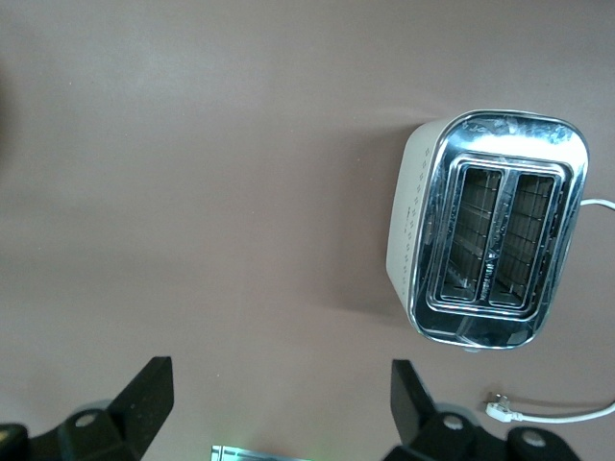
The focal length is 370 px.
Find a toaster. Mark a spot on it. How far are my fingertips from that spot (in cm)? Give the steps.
Where the fingertips would meet: pixel (285, 367), depth ≈ 16.4 cm
Toaster: pixel (492, 180), depth ≈ 37.2 cm
Forward = object depth - fingertip depth = 37.2 - 16.4 = 20.8 cm
Right of the fingertips ≈ 19.4 cm
Down from the fingertips ≈ -11.2 cm
Total distance = √(forward² + right² + down²) = √(20.8² + 19.4² + (-11.2)²) = 30.6 cm
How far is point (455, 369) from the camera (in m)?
0.61
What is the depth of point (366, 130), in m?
0.54
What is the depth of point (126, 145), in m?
0.55
